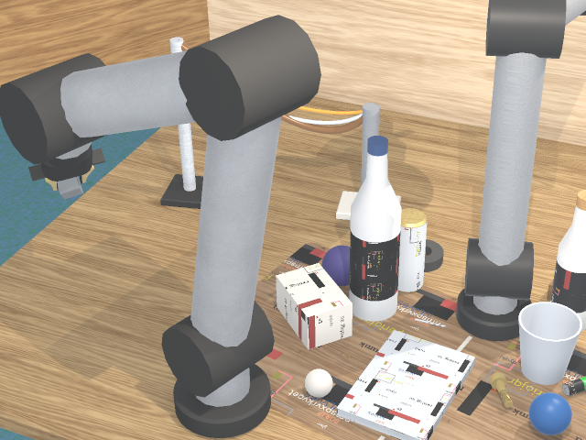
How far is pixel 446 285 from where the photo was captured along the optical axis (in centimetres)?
165.7

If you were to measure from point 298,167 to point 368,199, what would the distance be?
52.1 cm

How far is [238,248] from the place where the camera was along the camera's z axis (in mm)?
1201

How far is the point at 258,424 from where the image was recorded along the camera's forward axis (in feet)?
4.599

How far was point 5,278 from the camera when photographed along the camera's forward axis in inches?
66.90

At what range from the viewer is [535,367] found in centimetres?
143.9

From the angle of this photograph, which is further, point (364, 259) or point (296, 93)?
point (364, 259)

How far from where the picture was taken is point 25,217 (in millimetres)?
3260

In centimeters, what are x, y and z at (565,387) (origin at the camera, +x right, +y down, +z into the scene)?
(38.6, 23.6, 143.2)

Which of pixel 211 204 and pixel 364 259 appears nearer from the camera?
pixel 211 204

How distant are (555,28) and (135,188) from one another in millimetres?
922

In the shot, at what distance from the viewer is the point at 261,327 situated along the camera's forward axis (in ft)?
4.445

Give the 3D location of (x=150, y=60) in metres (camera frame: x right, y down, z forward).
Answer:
(-0.159, -0.177, 1.128)

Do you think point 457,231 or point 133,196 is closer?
point 457,231

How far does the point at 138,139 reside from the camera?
12.065ft

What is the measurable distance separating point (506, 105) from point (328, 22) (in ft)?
2.743

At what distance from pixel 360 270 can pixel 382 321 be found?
99 mm
